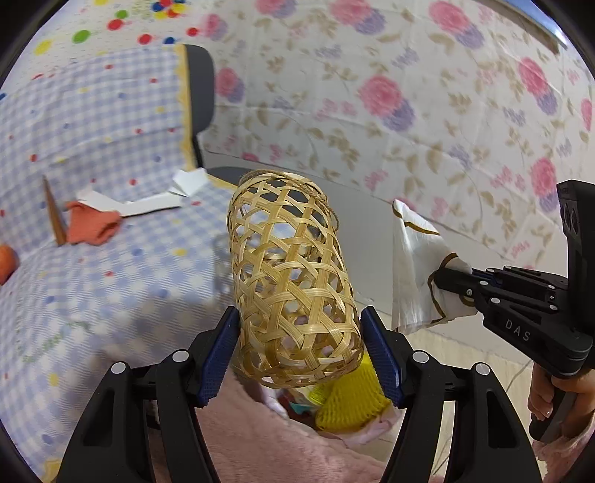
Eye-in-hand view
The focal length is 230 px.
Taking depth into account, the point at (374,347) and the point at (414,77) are 584 mm apart.
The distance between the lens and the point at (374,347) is 91 mm.
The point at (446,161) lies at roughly 447 mm from the camera.
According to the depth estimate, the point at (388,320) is 772 mm from the camera.
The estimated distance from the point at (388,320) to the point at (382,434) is 552 mm.
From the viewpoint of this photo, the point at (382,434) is 257 mm away.
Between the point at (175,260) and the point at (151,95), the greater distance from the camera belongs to the point at (151,95).
